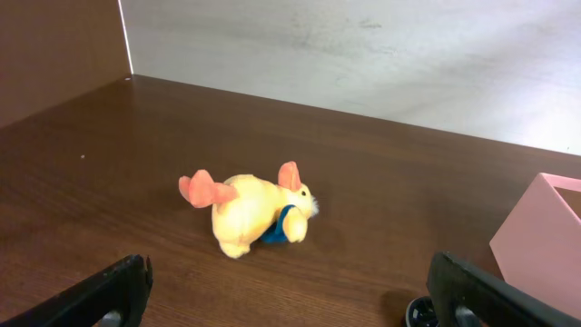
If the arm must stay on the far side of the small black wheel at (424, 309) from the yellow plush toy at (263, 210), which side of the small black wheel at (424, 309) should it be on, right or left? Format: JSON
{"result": "right"}

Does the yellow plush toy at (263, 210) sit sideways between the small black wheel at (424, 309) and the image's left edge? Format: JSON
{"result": "yes"}

